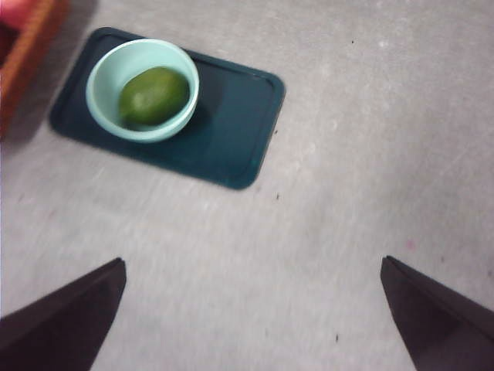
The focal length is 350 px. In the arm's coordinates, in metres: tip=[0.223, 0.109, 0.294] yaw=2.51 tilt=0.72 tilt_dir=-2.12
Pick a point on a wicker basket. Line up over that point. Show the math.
Wicker basket: at (29, 48)
Where the gripper would land: (267, 296)
Offset right in the picture ≈ -0.272 m
Offset up in the picture ≈ 0.264 m
Picture right, in the arm's axes = (cos(yaw), sin(yaw)) = (cos(2.51), sin(2.51)) = (-0.807, 0.590)
Picture up, in the arm's axes = (-sin(yaw), cos(yaw)) = (-0.590, -0.807)
Move = offset right · picture right + offset up · picture up = -0.272 · (-0.807, 0.590) + 0.264 · (-0.590, -0.807) = (0.064, -0.374) m
Goal = tip + move = (0.223, 0.109) + (0.064, -0.374) = (0.287, -0.265) m
Distance to move = √(0.064² + (-0.374)²) = 0.379 m
Lined up already (within 0.02 m)? 0.379 ≥ 0.02, so no
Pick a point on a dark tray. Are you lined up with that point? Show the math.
Dark tray: at (220, 148)
Where the gripper would land: (267, 296)
Offset right in the picture ≈ -0.058 m
Offset up in the picture ≈ 0.169 m
Picture right, in the arm's axes = (cos(yaw), sin(yaw)) = (cos(2.51), sin(2.51)) = (-0.807, 0.590)
Picture up, in the arm's axes = (-sin(yaw), cos(yaw)) = (-0.590, -0.807)
Move = offset right · picture right + offset up · picture up = -0.058 · (-0.807, 0.590) + 0.169 · (-0.590, -0.807) = (-0.053, -0.171) m
Goal = tip + move = (0.223, 0.109) + (-0.053, -0.171) = (0.170, -0.062) m
Distance to move = √((-0.053)² + (-0.171)²) = 0.179 m
Lined up (within 0.02 m)? 0.179 ≥ 0.02, so no
